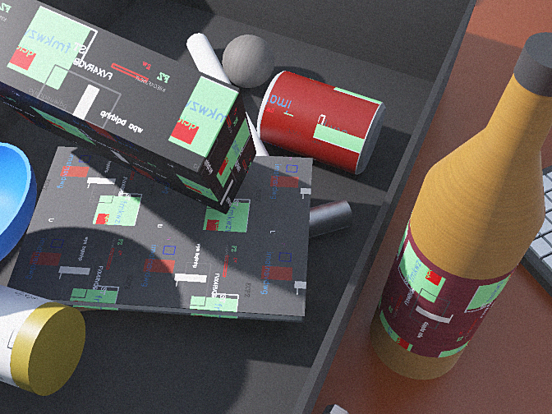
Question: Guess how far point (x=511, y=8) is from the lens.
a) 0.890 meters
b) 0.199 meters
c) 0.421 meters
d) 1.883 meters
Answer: a

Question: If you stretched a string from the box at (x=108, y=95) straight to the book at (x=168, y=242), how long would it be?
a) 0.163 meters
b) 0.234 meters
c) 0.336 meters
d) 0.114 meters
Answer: a

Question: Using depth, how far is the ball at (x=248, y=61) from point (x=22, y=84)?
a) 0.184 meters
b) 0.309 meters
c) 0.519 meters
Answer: b

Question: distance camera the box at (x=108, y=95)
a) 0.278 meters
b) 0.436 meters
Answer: b

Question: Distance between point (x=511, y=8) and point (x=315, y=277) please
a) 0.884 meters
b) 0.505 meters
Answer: b

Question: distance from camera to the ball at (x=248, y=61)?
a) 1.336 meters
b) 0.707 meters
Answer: b

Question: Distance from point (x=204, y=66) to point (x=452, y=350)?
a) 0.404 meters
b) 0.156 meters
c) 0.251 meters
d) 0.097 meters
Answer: a

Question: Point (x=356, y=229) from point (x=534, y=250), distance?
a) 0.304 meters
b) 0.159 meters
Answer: b

